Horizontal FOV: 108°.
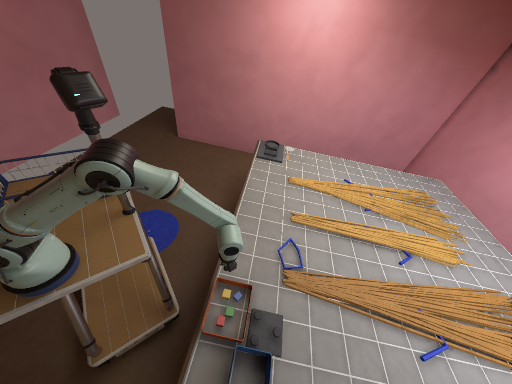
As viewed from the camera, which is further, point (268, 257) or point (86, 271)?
point (268, 257)

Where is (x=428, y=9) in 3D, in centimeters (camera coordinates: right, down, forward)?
(172.5, -182.5, 186.4)

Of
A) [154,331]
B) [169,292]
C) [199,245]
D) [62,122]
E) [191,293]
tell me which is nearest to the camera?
[154,331]

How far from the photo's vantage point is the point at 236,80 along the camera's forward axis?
2.55 metres

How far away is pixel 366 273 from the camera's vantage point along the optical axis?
1.09 metres

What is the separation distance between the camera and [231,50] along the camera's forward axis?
2.34 metres

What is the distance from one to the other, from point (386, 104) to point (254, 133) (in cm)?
184.1

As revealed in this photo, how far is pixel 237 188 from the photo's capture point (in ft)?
8.32

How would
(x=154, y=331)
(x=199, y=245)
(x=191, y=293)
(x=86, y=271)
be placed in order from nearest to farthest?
(x=86, y=271) → (x=154, y=331) → (x=191, y=293) → (x=199, y=245)

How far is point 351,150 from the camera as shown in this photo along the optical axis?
294.1 centimetres

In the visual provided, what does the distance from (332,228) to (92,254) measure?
4.201 feet

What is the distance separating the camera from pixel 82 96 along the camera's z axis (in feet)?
1.58

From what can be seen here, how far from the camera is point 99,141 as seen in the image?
399 millimetres

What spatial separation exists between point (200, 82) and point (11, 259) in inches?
108.77

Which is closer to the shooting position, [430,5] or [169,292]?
[169,292]

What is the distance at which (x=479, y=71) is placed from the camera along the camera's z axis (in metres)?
2.10

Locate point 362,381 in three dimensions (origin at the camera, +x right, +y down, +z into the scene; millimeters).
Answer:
(425, 756, 743)

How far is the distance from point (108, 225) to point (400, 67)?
3.15m

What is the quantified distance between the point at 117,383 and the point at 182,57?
3.23m

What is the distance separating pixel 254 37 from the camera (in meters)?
2.22

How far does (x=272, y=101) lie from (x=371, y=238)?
219.4 cm

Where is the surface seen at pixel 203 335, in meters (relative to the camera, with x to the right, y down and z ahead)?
(-0.217, 0.594, 0.772)
